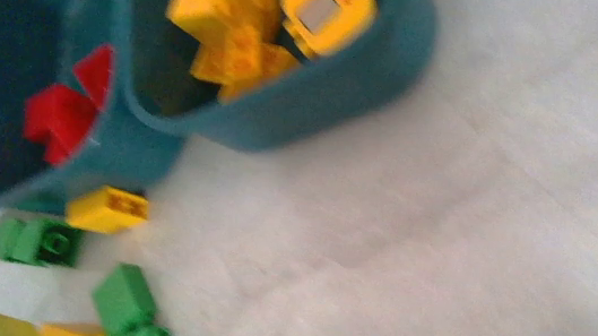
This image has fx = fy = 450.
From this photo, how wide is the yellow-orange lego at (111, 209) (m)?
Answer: 0.05
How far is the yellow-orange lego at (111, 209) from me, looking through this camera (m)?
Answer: 0.27
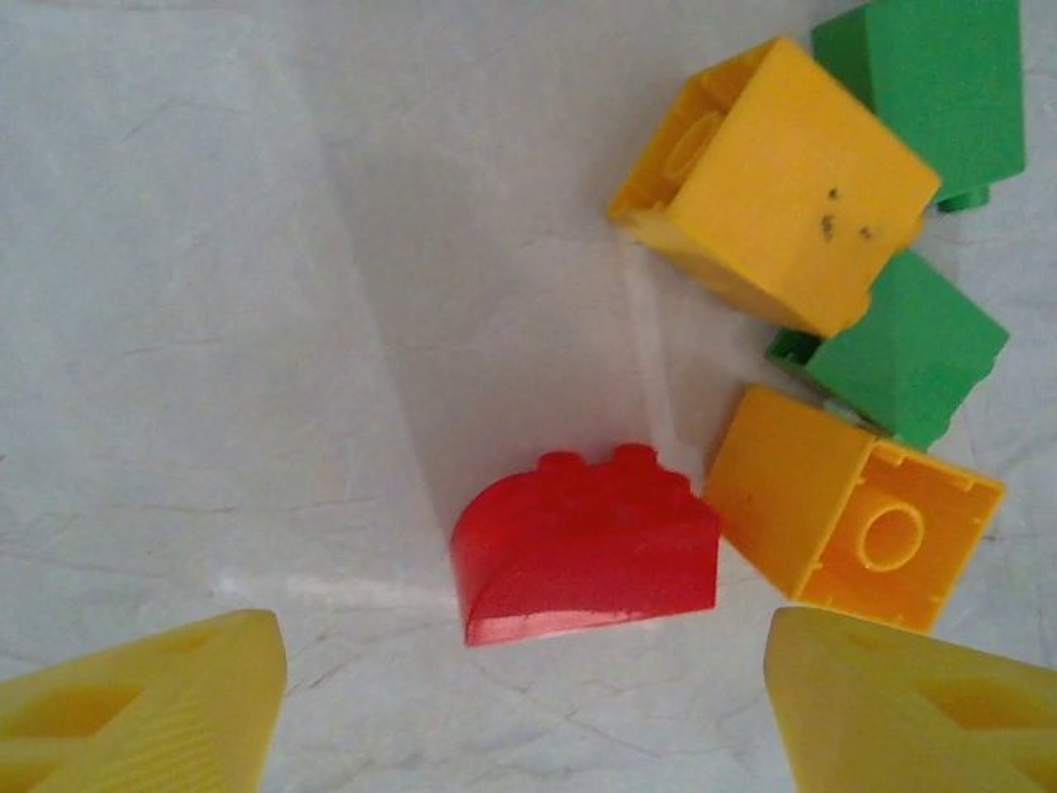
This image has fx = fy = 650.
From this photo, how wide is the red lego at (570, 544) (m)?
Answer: 0.04
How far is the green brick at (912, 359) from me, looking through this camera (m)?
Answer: 0.13
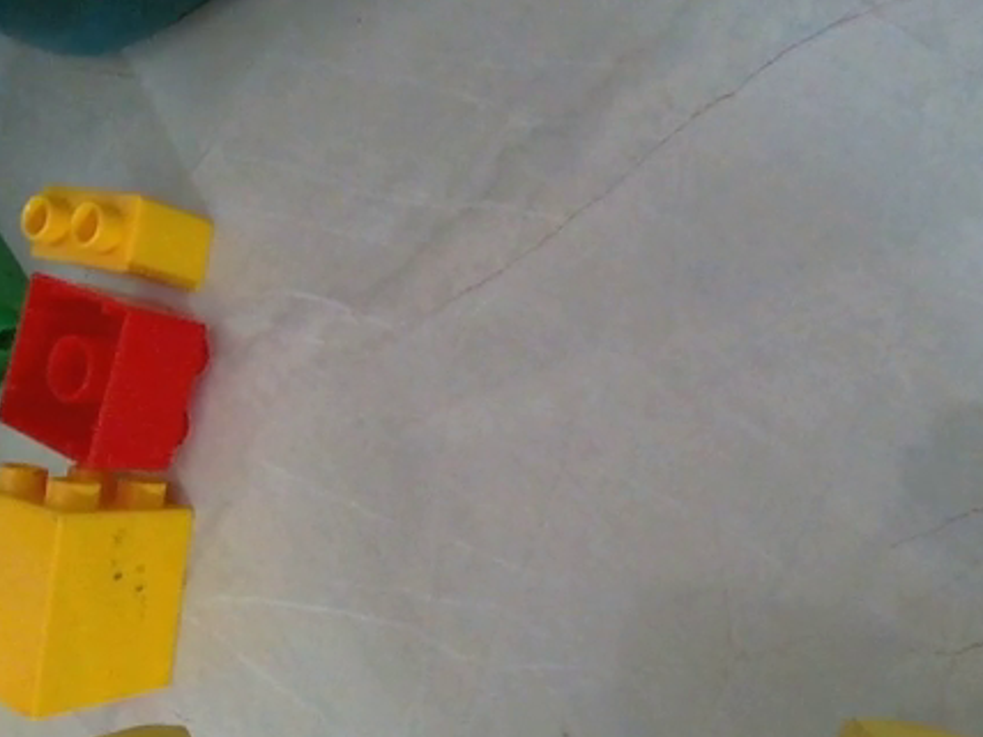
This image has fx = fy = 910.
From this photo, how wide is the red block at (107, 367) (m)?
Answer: 0.04
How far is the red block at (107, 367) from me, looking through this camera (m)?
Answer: 0.17
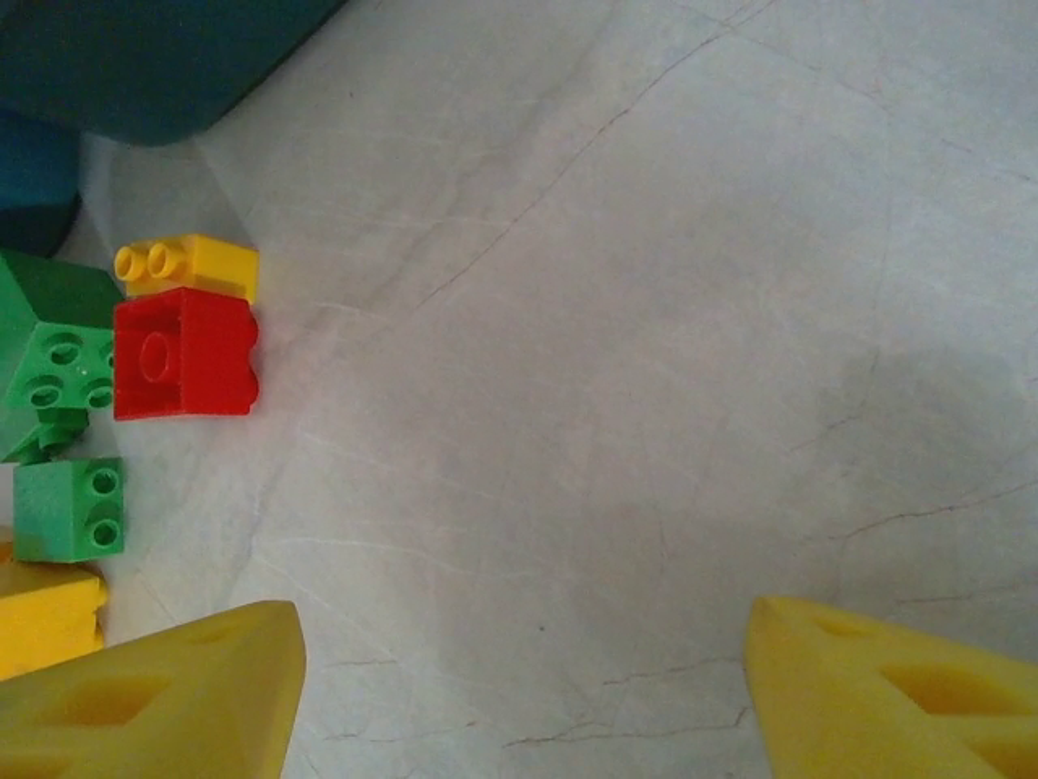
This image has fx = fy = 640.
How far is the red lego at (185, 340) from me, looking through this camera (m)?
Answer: 0.15
